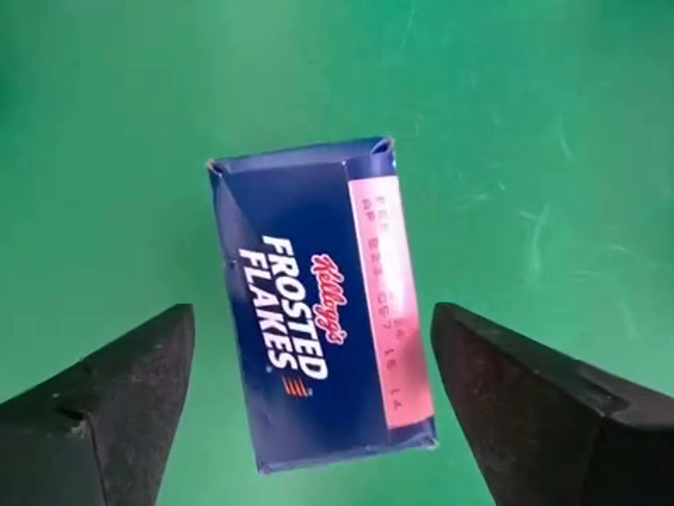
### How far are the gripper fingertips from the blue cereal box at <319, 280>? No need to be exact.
That's about 22mm.

